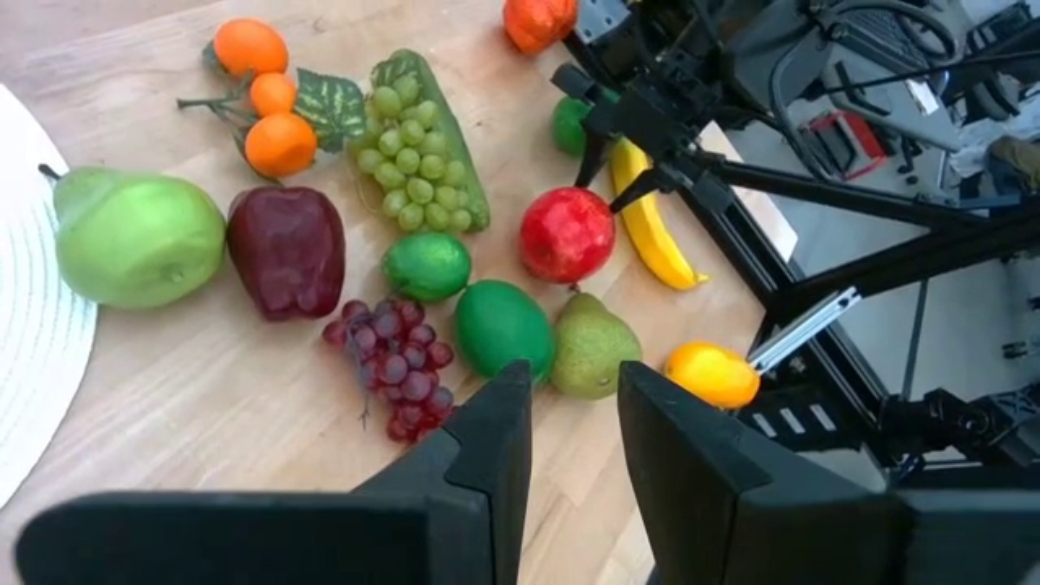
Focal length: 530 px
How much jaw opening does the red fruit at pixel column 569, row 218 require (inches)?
2.9
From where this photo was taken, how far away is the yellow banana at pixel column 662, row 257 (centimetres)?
53.7
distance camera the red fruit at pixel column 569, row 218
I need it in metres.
0.397
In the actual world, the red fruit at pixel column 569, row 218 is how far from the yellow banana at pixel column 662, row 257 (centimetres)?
17.7
